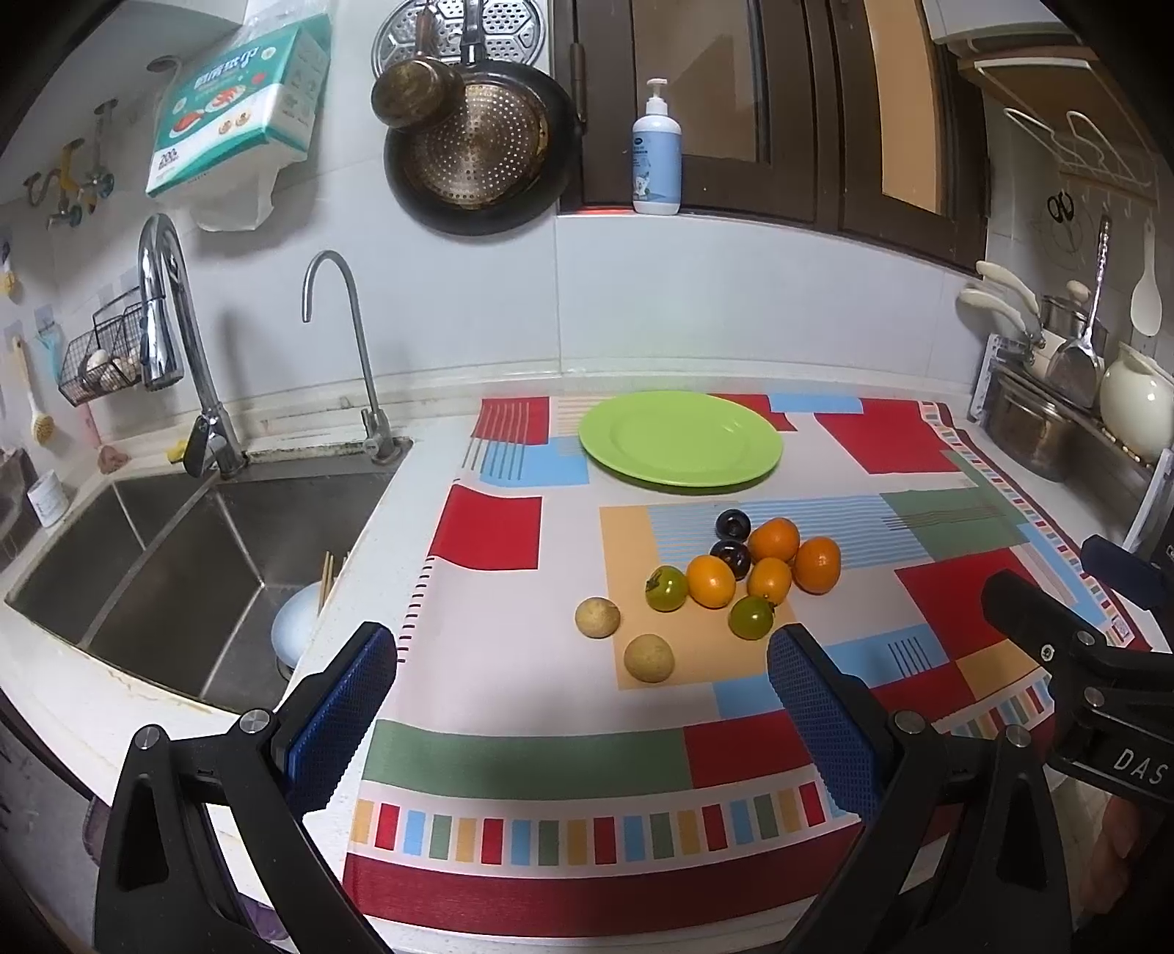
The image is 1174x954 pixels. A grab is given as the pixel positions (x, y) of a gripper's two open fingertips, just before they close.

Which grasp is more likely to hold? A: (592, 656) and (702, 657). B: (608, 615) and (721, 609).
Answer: A

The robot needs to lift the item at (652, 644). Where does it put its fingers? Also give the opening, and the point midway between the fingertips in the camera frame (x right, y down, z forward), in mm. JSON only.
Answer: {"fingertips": [[643, 621], [656, 713]], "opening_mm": 67, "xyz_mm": [40, 97, 249]}

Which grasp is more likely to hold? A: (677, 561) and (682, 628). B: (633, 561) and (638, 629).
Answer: A

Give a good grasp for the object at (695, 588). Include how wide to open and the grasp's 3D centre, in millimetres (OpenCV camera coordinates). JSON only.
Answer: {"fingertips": [[684, 566], [693, 620]], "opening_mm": 51, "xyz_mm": [72, 63, 294]}

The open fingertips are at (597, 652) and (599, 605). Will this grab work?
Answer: Yes

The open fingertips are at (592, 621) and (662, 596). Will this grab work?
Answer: No

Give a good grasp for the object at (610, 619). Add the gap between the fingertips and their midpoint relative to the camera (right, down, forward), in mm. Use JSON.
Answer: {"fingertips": [[560, 638], [635, 616]], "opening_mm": 51, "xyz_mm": [11, 81, 273]}

